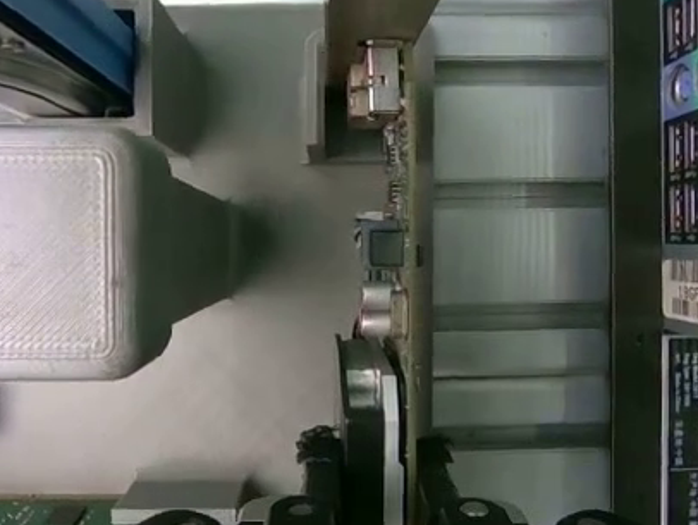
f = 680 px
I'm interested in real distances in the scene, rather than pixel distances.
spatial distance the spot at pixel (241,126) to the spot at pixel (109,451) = 0.111 meters
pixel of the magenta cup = magenta cup not visible
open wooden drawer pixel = open wooden drawer not visible
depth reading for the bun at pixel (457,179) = bun not visible
